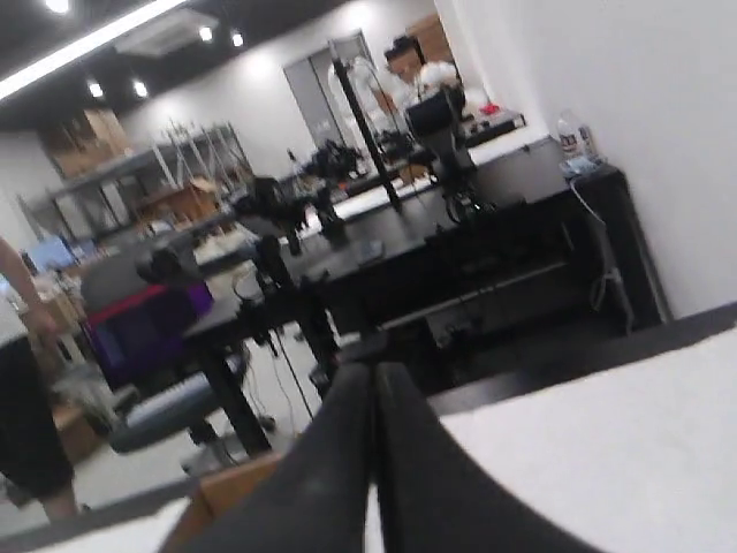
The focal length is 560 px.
How far is the spot at pixel 652,189 to the box seen at 232,490 in meters?

0.75m

Measure the spot at pixel 86,104 to the spot at pixel 57,188, straight line. (Unit: meters)

0.66m

How far does the camera sit from the spot at pixel 57,188 in meters?

4.02m

